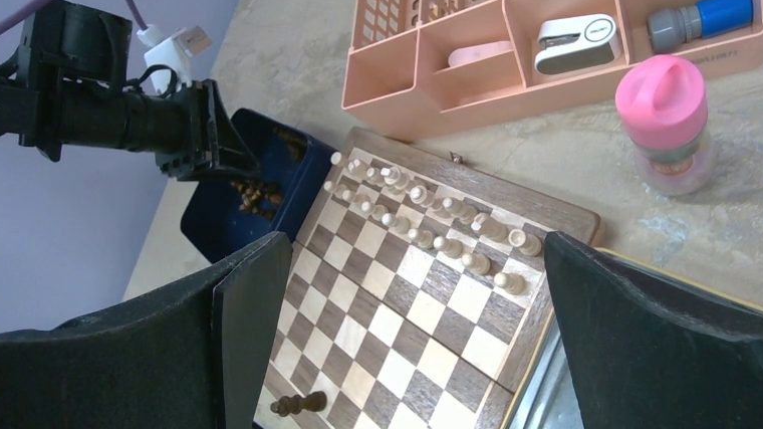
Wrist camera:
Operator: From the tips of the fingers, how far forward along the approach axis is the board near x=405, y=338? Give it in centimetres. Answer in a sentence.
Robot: Looking down the gripper's axis, the fingertips are behind the board near x=405, y=338 by 5.6 cm.
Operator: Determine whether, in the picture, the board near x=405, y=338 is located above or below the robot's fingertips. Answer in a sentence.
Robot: The board near x=405, y=338 appears below the robot's fingertips in the picture.
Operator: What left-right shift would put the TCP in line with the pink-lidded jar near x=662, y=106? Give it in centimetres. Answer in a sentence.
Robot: I need to move sideways to line up with the pink-lidded jar near x=662, y=106, and the move is 12.2 cm to the right.
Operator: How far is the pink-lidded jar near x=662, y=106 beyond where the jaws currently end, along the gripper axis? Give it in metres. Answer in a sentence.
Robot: The along-axis distance from the fingertips to the pink-lidded jar near x=662, y=106 works out to 0.087 m.
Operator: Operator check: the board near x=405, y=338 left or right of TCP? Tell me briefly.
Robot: Measured against the claw, the board near x=405, y=338 lies left.
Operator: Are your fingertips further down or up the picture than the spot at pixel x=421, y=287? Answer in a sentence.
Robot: The fingertips are further up in the picture.
